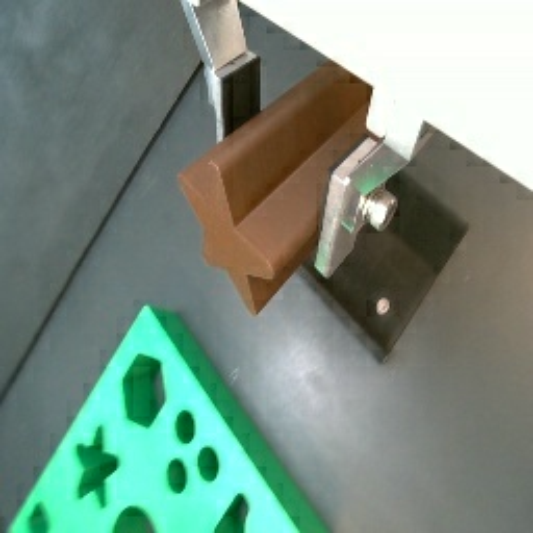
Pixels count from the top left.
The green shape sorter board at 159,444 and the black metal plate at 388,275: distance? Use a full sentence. In the real scene, the green shape sorter board at 159,444 and the black metal plate at 388,275 are separated by 23.5 cm, point to point.
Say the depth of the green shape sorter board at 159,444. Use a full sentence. The z-distance from the camera to the green shape sorter board at 159,444 is 29.2 cm.
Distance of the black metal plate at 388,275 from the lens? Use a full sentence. The black metal plate at 388,275 appears at a camera distance of 29.1 cm.
